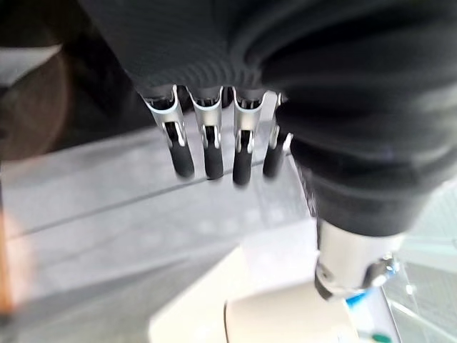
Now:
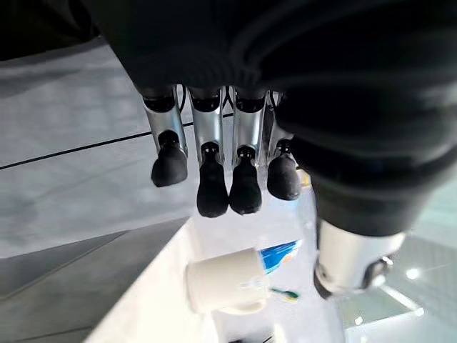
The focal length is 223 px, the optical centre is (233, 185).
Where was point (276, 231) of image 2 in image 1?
hidden
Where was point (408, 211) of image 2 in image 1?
on the gripper
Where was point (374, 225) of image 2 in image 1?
on the gripper
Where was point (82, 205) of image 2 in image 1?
[149, 233]
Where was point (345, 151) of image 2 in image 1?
on the gripper
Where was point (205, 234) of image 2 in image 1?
[251, 262]
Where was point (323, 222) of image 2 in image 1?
on the gripper
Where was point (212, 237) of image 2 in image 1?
[258, 266]
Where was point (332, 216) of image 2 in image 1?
on the gripper
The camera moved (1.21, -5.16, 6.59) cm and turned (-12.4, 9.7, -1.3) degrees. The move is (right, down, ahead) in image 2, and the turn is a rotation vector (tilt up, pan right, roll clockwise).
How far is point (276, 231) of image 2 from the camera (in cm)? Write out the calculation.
Same point in image 1: hidden, so can't triangulate
Depth: about 58.2 cm
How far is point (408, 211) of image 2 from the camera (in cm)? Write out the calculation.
Same point in image 1: it moves with the camera, so can't triangulate
Depth: about 6.7 cm
